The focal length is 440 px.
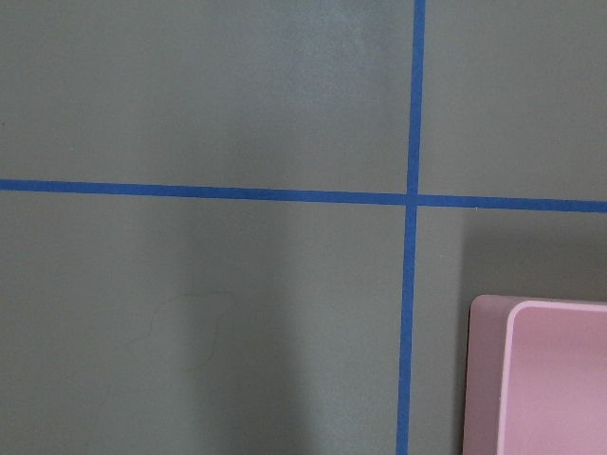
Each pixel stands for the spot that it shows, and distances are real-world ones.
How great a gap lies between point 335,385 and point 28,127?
1.209ft

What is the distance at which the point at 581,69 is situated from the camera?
38.6 centimetres

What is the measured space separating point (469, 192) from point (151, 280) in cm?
29.6

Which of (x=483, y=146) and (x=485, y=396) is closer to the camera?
(x=485, y=396)

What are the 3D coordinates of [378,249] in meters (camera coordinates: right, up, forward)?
(0.066, -0.021, 0.390)

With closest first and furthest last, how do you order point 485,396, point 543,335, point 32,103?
point 485,396 < point 543,335 < point 32,103

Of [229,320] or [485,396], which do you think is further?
[229,320]

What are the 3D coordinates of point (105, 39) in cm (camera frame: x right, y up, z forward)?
(-18.5, 17.4, 40.7)

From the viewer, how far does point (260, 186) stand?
0.397 m

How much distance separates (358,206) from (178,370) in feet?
0.720

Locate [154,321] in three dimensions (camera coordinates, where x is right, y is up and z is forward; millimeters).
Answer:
(-137, -87, 398)

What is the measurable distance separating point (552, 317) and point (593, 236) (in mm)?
79

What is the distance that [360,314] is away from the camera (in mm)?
389

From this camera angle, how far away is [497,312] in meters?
0.310

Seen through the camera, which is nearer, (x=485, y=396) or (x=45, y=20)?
(x=485, y=396)

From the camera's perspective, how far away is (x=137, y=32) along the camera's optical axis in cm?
40.6

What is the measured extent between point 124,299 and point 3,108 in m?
0.214

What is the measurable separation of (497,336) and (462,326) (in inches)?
3.22

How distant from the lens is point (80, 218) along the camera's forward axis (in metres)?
0.404

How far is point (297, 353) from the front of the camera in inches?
15.40

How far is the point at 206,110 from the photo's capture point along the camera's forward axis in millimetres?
401

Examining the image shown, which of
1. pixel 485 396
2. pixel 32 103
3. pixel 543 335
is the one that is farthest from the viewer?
pixel 32 103

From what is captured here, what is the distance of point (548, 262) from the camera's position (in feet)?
1.256
